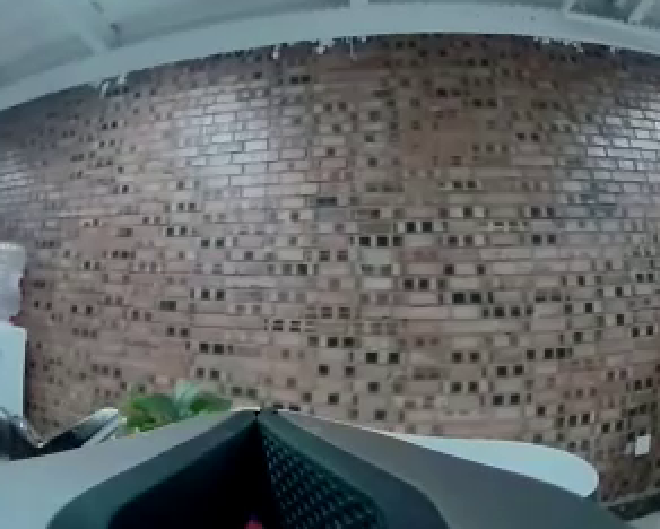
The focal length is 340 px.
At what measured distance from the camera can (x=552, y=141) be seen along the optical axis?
1635 millimetres

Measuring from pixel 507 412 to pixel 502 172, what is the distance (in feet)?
3.679

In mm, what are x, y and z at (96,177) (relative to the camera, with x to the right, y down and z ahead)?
(-1415, -526, 1716)

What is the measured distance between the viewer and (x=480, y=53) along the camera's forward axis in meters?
1.724

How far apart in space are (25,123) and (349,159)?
8.108 ft

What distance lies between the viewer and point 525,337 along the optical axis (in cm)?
152.4

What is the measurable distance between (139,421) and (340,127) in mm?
1592

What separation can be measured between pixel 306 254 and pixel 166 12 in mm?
2044

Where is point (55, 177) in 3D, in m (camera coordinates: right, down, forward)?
(-1.792, -0.562, 1.735)

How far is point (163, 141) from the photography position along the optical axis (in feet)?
5.660

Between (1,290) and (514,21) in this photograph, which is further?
(514,21)

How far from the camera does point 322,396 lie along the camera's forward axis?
1.526 m

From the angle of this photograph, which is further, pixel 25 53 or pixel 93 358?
pixel 25 53

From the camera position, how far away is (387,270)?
158.1 cm

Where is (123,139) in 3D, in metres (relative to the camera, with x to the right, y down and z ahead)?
(-1.251, -0.772, 1.745)

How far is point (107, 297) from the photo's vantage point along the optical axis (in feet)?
5.299

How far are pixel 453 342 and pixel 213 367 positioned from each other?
1.118m

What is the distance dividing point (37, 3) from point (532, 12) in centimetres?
337.5

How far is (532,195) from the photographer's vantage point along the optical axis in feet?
5.254

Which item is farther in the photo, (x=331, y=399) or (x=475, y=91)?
(x=475, y=91)

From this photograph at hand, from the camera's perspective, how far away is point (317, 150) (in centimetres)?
167.1
